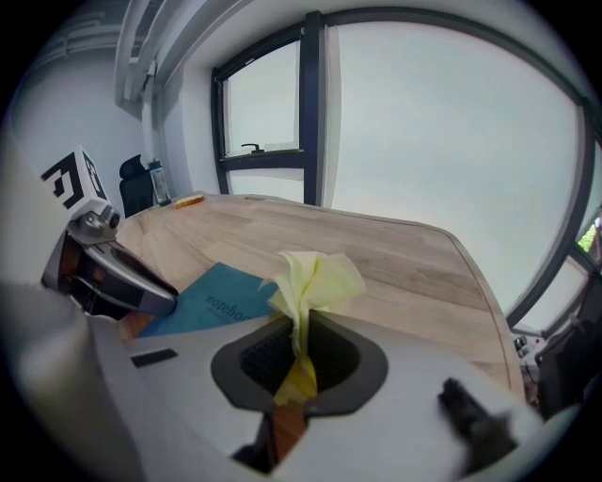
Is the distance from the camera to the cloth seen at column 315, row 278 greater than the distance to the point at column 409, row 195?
no
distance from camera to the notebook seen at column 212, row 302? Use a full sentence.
The range from the camera to the notebook seen at column 212, row 302 is 12.9 cm.
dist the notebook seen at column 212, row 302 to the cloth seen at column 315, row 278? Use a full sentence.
The notebook seen at column 212, row 302 and the cloth seen at column 315, row 278 sit about 11.5 cm from each other.
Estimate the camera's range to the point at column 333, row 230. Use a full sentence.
Relative to the camera, the point at column 333, row 230 sits at a depth of 29.6 cm.
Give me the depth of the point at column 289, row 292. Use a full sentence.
The distance from the camera to the point at column 289, row 292 is 9.8 cm.
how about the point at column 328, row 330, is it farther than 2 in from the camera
yes
